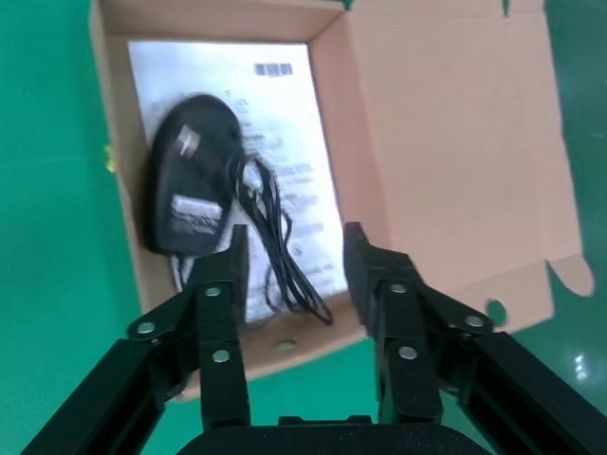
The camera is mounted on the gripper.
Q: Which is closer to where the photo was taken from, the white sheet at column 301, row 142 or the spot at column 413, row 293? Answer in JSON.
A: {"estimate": "spot at column 413, row 293"}
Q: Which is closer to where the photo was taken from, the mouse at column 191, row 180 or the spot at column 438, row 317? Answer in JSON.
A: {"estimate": "spot at column 438, row 317"}
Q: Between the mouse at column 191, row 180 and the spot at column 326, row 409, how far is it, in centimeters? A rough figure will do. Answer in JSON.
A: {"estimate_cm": 21}
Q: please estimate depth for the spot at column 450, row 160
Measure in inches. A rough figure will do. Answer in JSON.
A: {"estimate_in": 14}
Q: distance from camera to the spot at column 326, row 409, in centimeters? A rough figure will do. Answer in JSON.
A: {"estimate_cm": 33}
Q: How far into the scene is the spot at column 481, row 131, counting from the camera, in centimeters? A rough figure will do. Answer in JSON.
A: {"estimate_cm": 36}
